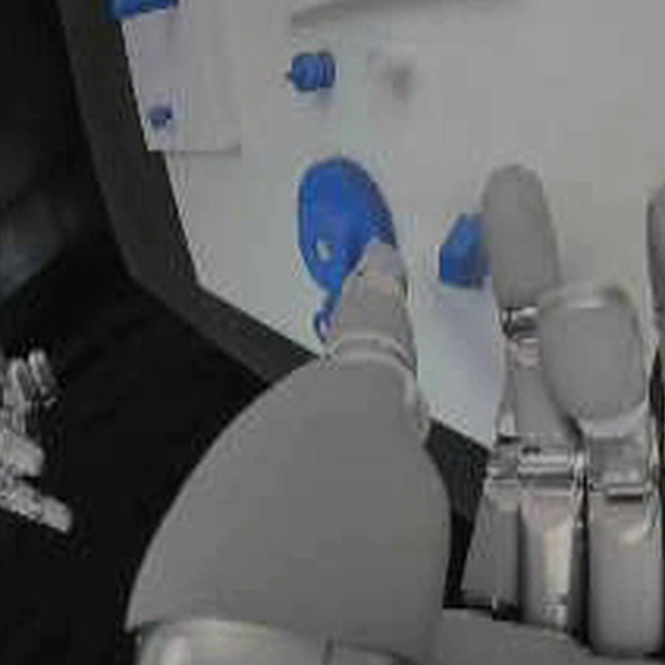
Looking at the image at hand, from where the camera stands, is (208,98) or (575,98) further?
(208,98)

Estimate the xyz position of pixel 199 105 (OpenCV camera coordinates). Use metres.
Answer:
(-0.086, -0.110, 0.250)

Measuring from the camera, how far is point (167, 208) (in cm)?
41.2

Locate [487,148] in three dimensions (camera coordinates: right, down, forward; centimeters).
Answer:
(5.1, -5.2, 13.5)

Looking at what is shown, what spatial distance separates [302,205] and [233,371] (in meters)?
0.873

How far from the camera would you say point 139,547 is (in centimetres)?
70.8

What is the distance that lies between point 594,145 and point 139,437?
3.293ft

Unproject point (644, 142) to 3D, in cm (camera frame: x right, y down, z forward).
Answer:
(8.4, -4.6, 9.4)

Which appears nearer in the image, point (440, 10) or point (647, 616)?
point (647, 616)

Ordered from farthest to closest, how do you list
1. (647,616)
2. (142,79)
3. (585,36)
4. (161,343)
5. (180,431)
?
(161,343) > (180,431) > (142,79) > (585,36) > (647,616)

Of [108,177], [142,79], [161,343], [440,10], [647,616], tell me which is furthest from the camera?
[161,343]

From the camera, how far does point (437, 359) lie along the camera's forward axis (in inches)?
7.75

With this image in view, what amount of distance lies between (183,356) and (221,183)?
92.2 cm

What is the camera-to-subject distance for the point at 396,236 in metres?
0.185

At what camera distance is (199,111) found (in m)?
0.253

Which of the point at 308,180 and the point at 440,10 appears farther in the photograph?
the point at 308,180

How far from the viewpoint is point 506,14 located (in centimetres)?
11.1

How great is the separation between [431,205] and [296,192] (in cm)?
9.0

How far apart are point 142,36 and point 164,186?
0.439ft

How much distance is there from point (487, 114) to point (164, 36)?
22.2cm

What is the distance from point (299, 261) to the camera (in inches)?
10.03

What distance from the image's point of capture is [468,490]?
22.7cm

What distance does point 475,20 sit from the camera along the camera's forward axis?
0.120 m
